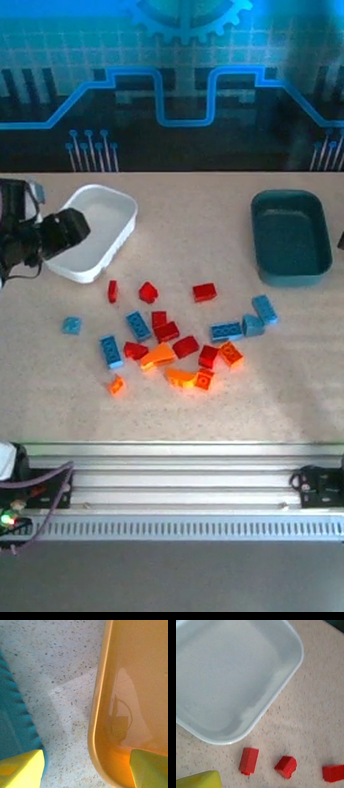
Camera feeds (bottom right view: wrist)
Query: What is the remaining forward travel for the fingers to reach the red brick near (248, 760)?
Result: Close to 0.145 metres.
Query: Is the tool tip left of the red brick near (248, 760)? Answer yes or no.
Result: No
